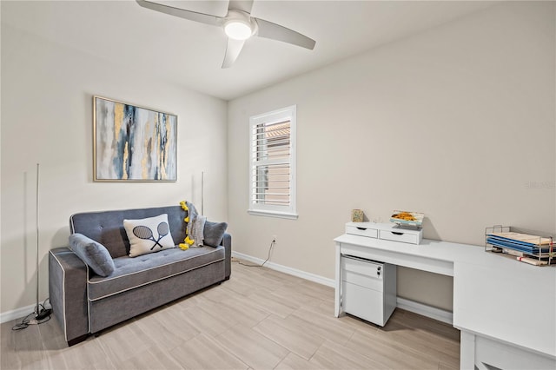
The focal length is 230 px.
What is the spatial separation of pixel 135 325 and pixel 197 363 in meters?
0.81

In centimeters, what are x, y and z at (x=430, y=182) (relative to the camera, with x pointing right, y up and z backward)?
(140, 2, -214)

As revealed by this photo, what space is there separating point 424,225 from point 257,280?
78.0 inches

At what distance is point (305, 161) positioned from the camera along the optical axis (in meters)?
3.01

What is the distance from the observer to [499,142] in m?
1.84

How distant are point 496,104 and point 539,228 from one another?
3.22 feet

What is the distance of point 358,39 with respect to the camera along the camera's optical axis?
2289mm

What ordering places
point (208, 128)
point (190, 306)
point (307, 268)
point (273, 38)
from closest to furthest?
point (273, 38) → point (190, 306) → point (307, 268) → point (208, 128)

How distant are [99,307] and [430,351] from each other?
8.37 ft

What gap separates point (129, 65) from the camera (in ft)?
9.18

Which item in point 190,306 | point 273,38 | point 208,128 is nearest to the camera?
point 273,38

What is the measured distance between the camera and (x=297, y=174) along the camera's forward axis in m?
3.08

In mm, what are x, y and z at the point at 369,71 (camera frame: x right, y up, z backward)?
(973, 1203, -2482)

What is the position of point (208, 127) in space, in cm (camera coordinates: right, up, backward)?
(-112, 93, -375)

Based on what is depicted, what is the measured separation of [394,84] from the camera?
2.33 m

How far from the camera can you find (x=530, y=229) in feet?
5.71

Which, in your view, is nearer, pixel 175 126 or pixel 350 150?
pixel 350 150

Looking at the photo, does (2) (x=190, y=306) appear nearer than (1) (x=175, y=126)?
Yes

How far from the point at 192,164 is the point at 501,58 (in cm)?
356

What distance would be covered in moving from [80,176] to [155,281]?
4.66 feet

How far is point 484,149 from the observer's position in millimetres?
1897

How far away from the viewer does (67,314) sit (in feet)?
5.71

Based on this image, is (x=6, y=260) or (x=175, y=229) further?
(x=175, y=229)
